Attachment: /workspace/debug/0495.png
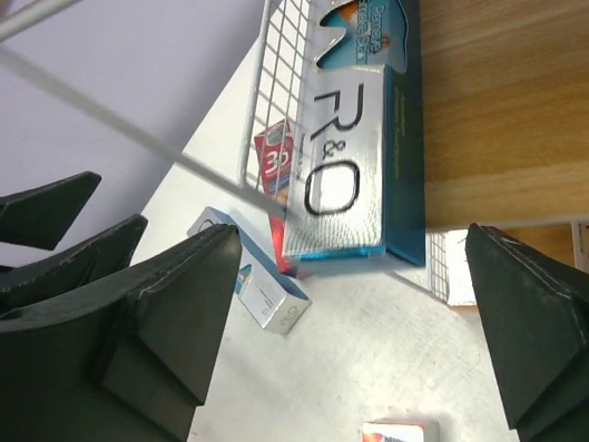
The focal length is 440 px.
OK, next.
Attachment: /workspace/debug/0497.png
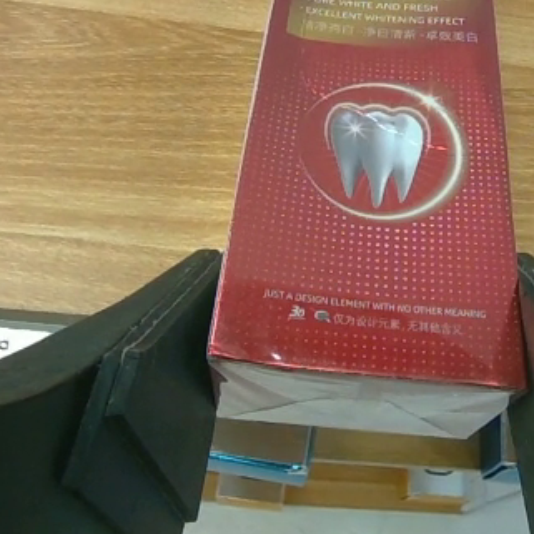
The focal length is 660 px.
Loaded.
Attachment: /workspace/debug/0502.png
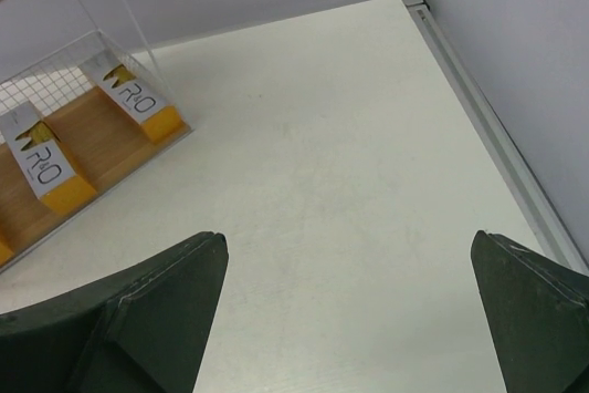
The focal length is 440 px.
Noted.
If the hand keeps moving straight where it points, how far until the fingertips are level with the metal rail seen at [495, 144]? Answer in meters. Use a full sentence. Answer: The forward distance from the fingertips along the gripper's axis to the metal rail seen at [495, 144] is 0.30 m.
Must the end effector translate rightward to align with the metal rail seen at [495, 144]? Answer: yes
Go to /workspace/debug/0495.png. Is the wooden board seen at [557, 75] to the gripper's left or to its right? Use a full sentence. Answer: Horizontally, the wooden board seen at [557, 75] is offset from the gripper to the right.
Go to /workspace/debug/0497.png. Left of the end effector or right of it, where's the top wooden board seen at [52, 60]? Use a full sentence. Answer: Relative to the end effector, the top wooden board seen at [52, 60] falls on the left.
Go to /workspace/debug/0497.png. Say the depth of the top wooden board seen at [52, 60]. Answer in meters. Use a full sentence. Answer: Along the camera's viewing axis, the top wooden board seen at [52, 60] is 0.19 m out.
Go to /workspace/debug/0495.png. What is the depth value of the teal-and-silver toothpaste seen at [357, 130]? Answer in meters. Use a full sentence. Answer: The teal-and-silver toothpaste seen at [357, 130] appears at a camera distance of 0.19 m.
